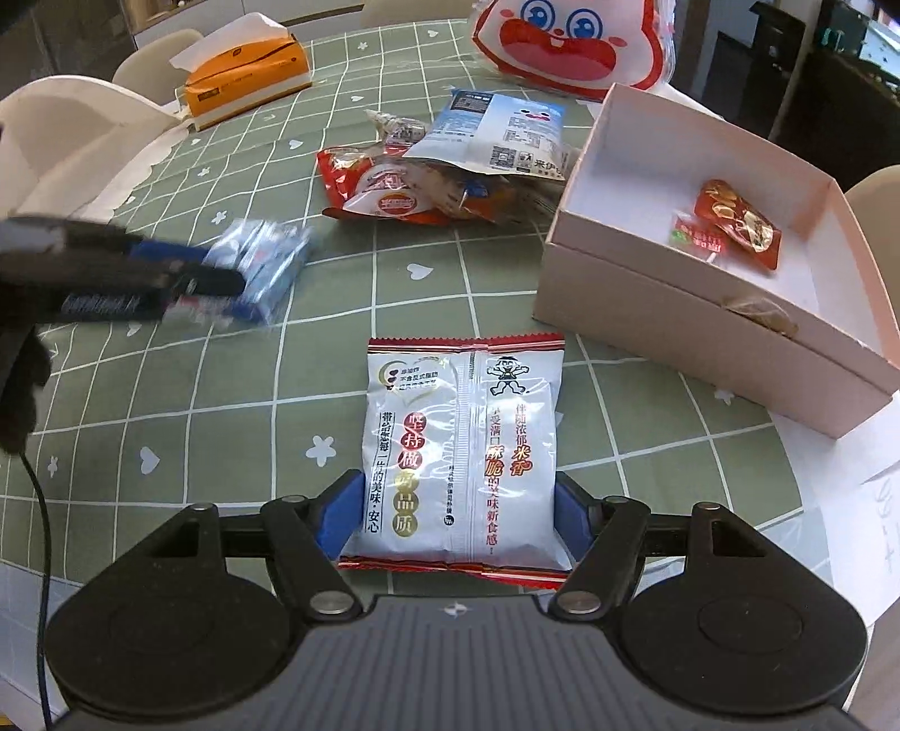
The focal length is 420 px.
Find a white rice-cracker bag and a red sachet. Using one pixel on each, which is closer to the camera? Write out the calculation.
White rice-cracker bag: pixel (462, 450), depth ≈ 13.8 cm
Red sachet: pixel (737, 231), depth ≈ 22.7 cm
Comparison: 13.8 < 22.7
Closer to the camera: white rice-cracker bag
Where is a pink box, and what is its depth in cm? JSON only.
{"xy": [675, 315], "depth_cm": 16.4}
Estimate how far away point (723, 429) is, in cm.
17.3
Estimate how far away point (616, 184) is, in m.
0.267
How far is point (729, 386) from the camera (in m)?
0.180
